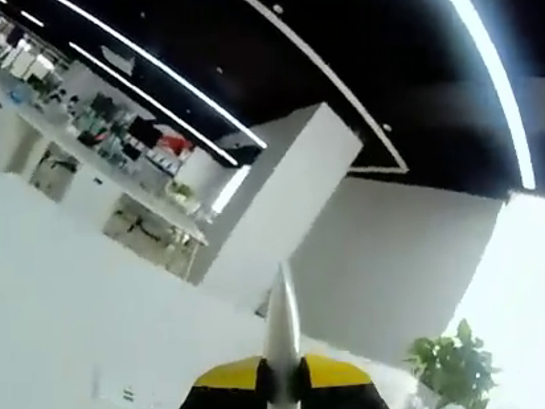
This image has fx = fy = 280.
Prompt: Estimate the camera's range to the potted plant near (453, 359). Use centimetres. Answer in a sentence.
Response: Along the camera's viewing axis, the potted plant near (453, 359) is 64.7 cm out.

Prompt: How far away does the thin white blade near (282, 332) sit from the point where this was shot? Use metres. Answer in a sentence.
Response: The distance from the camera to the thin white blade near (282, 332) is 0.096 m.

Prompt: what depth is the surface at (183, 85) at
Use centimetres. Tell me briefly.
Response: The depth of the surface at (183, 85) is 443.9 cm.

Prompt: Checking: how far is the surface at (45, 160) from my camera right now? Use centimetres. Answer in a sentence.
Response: The surface at (45, 160) lies at roughly 263.7 cm from the camera.

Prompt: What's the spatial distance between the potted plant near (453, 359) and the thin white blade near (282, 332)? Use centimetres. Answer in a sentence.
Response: The potted plant near (453, 359) and the thin white blade near (282, 332) sit about 89.6 cm from each other.

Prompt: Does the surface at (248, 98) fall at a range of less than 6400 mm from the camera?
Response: Yes.

